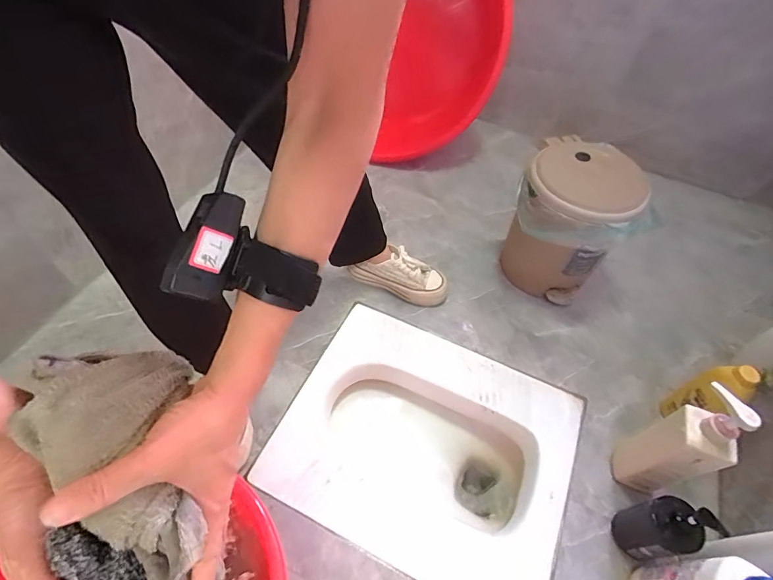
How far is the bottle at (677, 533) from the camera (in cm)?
62.4
